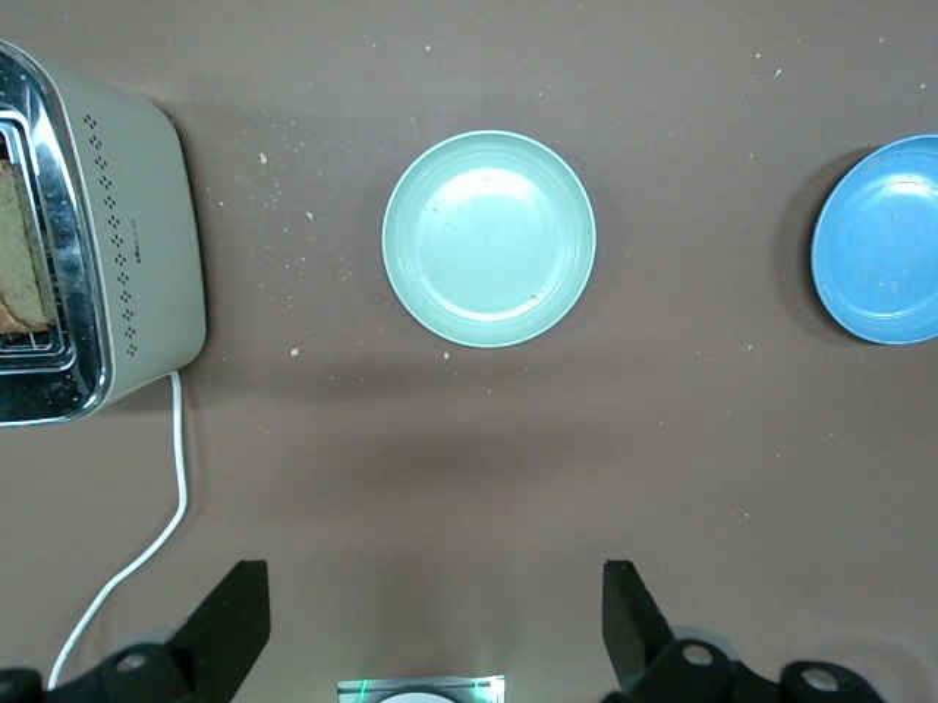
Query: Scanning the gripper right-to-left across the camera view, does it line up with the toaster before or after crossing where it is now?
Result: after
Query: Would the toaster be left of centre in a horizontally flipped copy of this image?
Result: no
